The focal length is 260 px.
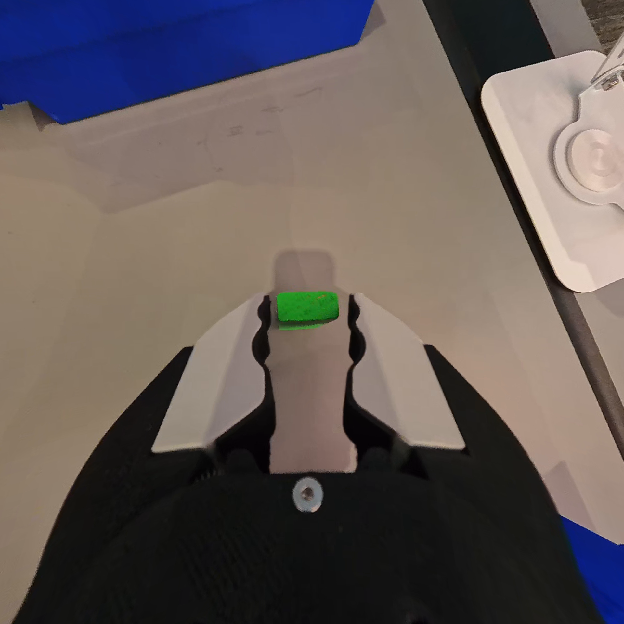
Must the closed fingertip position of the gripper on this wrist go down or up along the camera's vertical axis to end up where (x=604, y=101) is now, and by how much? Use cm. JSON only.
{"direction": "up", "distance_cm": 20.5}

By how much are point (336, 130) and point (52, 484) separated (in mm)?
346

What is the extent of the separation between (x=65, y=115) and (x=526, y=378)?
0.429 meters

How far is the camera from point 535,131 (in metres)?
0.253

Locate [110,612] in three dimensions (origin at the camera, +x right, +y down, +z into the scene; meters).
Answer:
(-0.029, 0.043, 0.038)

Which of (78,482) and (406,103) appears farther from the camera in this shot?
(406,103)

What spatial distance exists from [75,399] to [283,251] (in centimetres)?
18.6

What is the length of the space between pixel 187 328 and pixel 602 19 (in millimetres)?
533

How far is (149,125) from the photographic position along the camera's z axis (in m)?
0.212

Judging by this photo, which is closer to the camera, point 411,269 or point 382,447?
point 382,447

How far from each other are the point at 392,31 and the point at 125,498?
0.380 m

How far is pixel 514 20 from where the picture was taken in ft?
0.882

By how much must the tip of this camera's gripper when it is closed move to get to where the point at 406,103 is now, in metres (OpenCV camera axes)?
(0.089, -0.187, 0.098)

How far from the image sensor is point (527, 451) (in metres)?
0.223

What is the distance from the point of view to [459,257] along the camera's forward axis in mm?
235

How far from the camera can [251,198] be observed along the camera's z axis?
8.54 inches

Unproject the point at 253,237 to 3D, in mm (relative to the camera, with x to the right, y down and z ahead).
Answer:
(-47, -61, 214)

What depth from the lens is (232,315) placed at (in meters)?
0.110

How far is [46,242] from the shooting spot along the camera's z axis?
0.194m

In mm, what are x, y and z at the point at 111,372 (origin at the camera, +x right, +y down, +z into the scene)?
(-146, 44, 191)

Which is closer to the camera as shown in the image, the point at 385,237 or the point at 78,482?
the point at 78,482

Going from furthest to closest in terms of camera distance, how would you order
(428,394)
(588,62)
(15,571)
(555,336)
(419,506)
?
(588,62) → (555,336) → (15,571) → (428,394) → (419,506)

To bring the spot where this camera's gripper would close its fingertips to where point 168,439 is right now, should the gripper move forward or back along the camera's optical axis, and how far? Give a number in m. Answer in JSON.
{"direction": "back", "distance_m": 0.081}

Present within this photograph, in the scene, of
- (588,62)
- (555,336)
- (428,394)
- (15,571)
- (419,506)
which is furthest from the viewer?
(588,62)

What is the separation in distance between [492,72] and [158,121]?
31.9cm

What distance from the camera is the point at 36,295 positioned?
190mm

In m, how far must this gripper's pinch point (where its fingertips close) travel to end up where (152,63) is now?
0.209
